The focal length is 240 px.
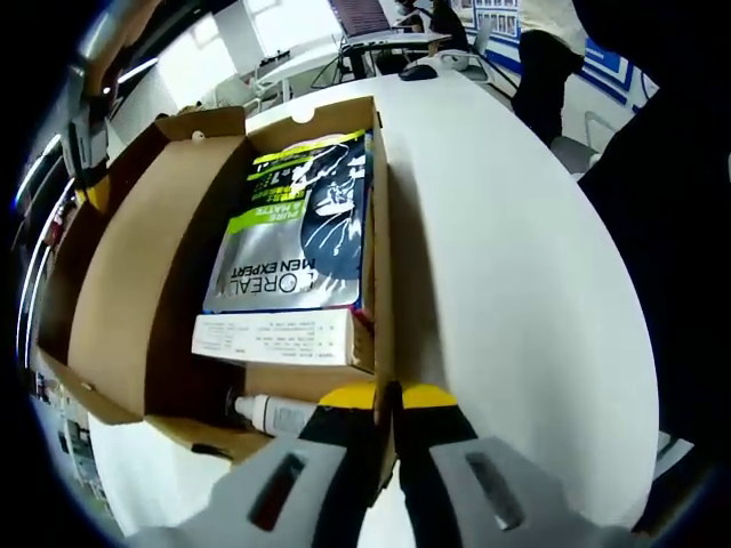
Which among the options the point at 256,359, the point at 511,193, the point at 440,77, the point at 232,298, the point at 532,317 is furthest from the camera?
the point at 440,77

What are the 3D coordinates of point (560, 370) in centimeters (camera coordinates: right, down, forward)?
(13.4, 6.9, 13.5)

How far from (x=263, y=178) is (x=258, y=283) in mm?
108

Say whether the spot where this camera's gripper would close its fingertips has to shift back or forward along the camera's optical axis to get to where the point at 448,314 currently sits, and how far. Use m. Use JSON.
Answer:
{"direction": "forward", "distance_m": 0.050}

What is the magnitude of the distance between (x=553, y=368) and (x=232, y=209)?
1.003 feet

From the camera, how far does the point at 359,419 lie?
0.237ft

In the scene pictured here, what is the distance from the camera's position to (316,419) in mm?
72

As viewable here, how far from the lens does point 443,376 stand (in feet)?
0.505

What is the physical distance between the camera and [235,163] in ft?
0.646

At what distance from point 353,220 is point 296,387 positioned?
12.3 centimetres

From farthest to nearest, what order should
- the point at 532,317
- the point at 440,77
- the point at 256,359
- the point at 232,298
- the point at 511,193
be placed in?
the point at 440,77
the point at 511,193
the point at 532,317
the point at 232,298
the point at 256,359

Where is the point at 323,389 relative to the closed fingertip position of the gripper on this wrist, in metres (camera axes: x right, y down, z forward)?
(-0.037, 0.026, 0.026)

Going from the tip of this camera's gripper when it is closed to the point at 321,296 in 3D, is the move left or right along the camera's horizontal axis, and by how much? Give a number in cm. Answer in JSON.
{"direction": "left", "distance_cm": 2.9}

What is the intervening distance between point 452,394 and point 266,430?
12.8 cm

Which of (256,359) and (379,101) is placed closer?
(256,359)

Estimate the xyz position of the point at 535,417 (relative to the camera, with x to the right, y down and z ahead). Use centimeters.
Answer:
(10.9, 9.8, 12.4)

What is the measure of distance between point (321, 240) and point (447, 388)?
12.8 cm

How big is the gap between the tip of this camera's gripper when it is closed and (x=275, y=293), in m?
0.072

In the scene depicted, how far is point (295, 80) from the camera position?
6.866 feet

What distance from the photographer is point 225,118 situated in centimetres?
18.8

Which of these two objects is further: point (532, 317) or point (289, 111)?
point (289, 111)

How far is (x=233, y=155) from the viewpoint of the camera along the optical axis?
0.635 feet

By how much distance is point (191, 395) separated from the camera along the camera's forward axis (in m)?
0.117

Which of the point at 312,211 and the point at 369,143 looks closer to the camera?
the point at 312,211

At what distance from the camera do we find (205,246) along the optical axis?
16.0 cm

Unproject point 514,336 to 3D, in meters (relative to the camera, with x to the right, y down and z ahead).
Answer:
(0.098, 0.043, 0.156)

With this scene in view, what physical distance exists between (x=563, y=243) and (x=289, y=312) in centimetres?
23.7
